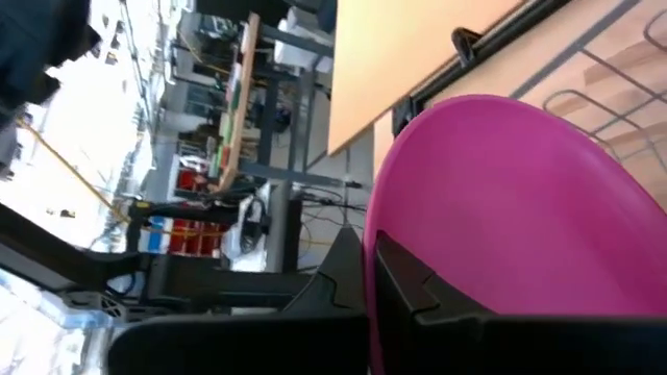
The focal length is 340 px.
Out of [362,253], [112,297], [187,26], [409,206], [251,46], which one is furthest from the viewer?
[187,26]

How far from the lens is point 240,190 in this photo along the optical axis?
2.842 metres

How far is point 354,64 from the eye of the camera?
42.05 inches

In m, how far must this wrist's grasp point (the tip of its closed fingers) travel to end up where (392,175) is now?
0.031

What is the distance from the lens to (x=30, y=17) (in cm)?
24.1

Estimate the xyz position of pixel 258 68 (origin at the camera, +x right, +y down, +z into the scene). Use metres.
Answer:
(-0.739, -1.157, 3.178)

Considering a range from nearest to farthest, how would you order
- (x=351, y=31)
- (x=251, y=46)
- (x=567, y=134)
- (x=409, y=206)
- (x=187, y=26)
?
(x=409, y=206) < (x=567, y=134) < (x=351, y=31) < (x=251, y=46) < (x=187, y=26)

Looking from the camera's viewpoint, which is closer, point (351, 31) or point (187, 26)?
point (351, 31)

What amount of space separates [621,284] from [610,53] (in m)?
0.315

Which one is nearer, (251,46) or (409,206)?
(409,206)

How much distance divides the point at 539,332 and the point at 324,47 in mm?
3136

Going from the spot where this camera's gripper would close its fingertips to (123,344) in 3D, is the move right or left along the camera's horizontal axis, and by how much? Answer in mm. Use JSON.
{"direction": "left", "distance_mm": 33}

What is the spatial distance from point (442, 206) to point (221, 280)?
38.4 centimetres

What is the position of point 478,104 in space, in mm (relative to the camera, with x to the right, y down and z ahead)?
(63, -38, 148)

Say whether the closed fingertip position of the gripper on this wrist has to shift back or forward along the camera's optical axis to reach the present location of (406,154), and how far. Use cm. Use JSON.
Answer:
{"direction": "forward", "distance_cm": 2.3}

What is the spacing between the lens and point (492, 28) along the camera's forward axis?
0.530 m

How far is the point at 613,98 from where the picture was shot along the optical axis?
1.116ft

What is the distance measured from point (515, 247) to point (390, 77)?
2.415 feet

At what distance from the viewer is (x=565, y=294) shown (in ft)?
0.489

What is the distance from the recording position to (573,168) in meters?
0.162

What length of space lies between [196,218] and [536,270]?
46.50 inches

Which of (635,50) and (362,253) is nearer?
(362,253)

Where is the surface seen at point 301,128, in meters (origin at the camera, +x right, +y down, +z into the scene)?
(-0.351, -0.613, 3.349)

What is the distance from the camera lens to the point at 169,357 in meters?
0.036

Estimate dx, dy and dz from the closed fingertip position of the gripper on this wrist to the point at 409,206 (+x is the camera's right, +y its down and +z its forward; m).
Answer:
(0.018, -0.012, 0.025)

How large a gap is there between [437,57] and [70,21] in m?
0.582

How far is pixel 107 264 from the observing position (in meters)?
0.409
